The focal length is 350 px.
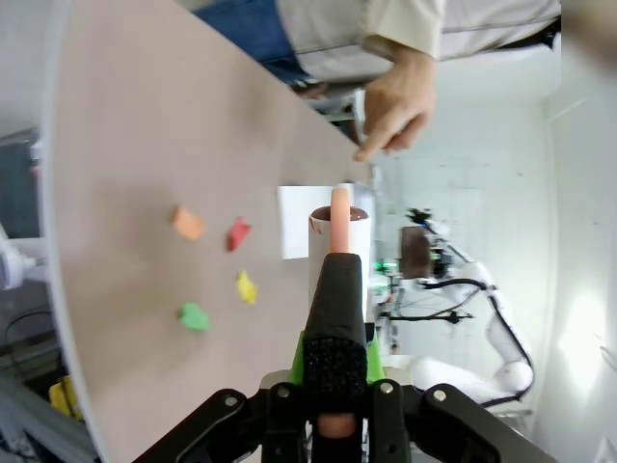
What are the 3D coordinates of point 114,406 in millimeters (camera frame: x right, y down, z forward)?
(-133, 116, 194)

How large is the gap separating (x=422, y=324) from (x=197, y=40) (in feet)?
12.20

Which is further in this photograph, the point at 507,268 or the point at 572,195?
the point at 507,268

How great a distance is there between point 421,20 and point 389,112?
0.443 feet

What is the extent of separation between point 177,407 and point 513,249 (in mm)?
3849

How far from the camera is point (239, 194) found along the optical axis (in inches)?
14.78

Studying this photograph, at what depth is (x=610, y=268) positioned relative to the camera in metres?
1.95

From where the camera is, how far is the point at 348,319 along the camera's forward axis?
0.11 meters

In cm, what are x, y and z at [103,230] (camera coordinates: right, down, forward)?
(-13.3, -0.4, 20.1)

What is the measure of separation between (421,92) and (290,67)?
0.47m

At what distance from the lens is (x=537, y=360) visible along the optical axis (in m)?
3.27

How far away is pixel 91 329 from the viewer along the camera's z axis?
0.19 meters

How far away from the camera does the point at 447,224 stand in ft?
11.80

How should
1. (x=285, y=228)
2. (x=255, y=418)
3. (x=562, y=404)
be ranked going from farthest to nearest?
1. (x=562, y=404)
2. (x=285, y=228)
3. (x=255, y=418)

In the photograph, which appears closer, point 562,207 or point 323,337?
point 323,337

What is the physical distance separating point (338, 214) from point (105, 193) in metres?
0.15

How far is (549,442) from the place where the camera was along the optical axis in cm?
261.5

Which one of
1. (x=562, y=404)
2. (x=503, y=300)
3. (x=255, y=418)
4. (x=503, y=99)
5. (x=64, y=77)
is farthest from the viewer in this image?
(x=503, y=99)

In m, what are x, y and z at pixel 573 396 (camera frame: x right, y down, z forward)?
(2.455, 1.487, 2.335)

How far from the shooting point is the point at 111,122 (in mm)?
204

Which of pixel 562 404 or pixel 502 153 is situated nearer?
pixel 562 404

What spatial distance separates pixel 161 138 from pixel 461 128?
380.4 cm

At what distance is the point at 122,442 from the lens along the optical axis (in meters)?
0.19
